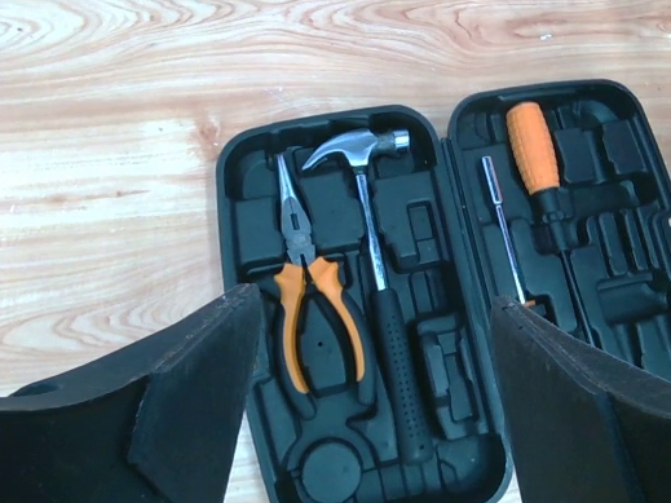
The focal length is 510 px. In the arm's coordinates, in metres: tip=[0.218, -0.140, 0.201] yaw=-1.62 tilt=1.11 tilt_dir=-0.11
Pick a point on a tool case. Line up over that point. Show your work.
Tool case: at (340, 488)
Where the gripper would land: (341, 333)
Gap right in the picture ≈ 0.004 m
Gap up in the picture ≈ -0.090 m
Picture right, in the arm's axes = (cos(yaw), sin(yaw)) = (cos(-1.62), sin(-1.62)) = (-0.049, -0.999)
Picture up, in the arm's axes = (-sin(yaw), cos(yaw)) = (0.999, -0.049)
Move = gap right × picture right + gap up × picture up = 0.004 × (-0.049, -0.999) + (-0.090) × (0.999, -0.049) = (-0.090, 0.000) m
New position = tip + move = (0.218, -0.140) + (-0.090, 0.000) = (0.128, -0.140) m
Distance to move = √((-0.090)² + 0.000²) = 0.090 m
Lined up already (within 0.02 m)? 0.090 ≥ 0.02, so no
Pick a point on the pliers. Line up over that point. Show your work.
Pliers: at (295, 224)
Where the gripper would land: (341, 333)
Gap right in the picture ≈ -0.031 m
Gap up in the picture ≈ 0.066 m
Picture right, in the arm's axes = (cos(yaw), sin(yaw)) = (cos(-1.62), sin(-1.62)) = (-0.049, -0.999)
Picture up, in the arm's axes = (-sin(yaw), cos(yaw)) = (0.999, -0.049)
Move = gap right × picture right + gap up × picture up = -0.031 × (-0.049, -0.999) + 0.066 × (0.999, -0.049) = (0.067, 0.028) m
New position = tip + move = (0.218, -0.140) + (0.067, 0.028) = (0.285, -0.112) m
Distance to move = √(0.067² + 0.028²) = 0.073 m
Lined up already (within 0.02 m)? 0.073 ≥ 0.02, so no
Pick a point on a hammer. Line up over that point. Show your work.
Hammer: at (358, 145)
Where the gripper would land: (341, 333)
Gap right in the picture ≈ 0.006 m
Gap up in the picture ≈ 0.119 m
Picture right, in the arm's axes = (cos(yaw), sin(yaw)) = (cos(-1.62), sin(-1.62)) = (-0.049, -0.999)
Picture up, in the arm's axes = (-sin(yaw), cos(yaw)) = (0.999, -0.049)
Move = gap right × picture right + gap up × picture up = 0.006 × (-0.049, -0.999) + 0.119 × (0.999, -0.049) = (0.119, -0.012) m
New position = tip + move = (0.218, -0.140) + (0.119, -0.012) = (0.337, -0.152) m
Distance to move = √(0.119² + (-0.012)²) = 0.120 m
Lined up already (within 0.02 m)? 0.120 ≥ 0.02, so no
